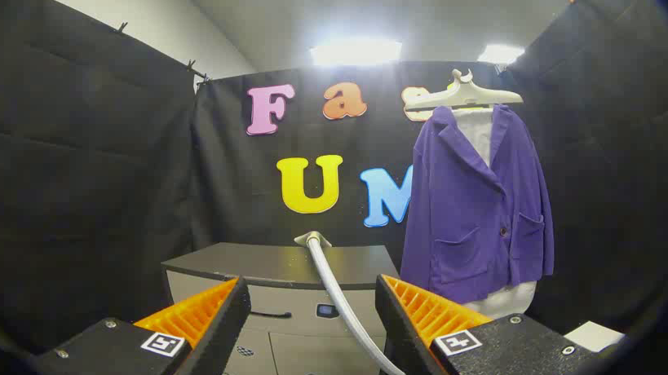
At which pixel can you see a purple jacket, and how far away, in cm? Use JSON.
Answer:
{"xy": [480, 205], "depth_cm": 61.5}

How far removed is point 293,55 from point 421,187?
123.25 inches

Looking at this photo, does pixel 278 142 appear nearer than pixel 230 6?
Yes

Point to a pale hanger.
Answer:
(463, 96)

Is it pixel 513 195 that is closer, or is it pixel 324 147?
pixel 513 195

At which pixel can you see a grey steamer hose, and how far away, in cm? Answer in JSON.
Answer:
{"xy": [345, 308], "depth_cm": 41.3}

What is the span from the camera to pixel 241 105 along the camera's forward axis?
1.288 meters

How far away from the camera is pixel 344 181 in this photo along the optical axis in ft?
4.088

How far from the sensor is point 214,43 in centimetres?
196.5

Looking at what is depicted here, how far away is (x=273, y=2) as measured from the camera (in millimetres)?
1899

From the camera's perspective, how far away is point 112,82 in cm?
70.8

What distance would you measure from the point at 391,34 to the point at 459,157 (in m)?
2.917

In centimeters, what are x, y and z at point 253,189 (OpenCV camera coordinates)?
(-37.9, 1.5, 122.1)

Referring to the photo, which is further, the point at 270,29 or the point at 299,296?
the point at 270,29

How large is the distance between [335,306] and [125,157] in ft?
3.234

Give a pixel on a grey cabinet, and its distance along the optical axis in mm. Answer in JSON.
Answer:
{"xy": [279, 266], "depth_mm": 564}

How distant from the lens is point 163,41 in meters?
1.213

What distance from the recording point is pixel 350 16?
2313 mm

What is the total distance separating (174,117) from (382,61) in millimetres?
1201

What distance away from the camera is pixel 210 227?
1177mm

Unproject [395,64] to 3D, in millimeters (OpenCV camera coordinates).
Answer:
(370, -803, 1368)
